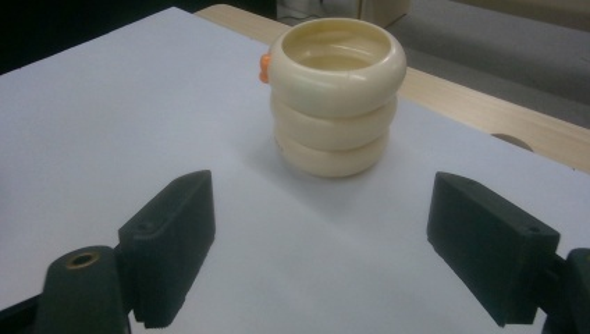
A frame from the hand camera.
[INFO] true width of the holder: 3.6 in
[INFO] the holder camera range: 7.8 in
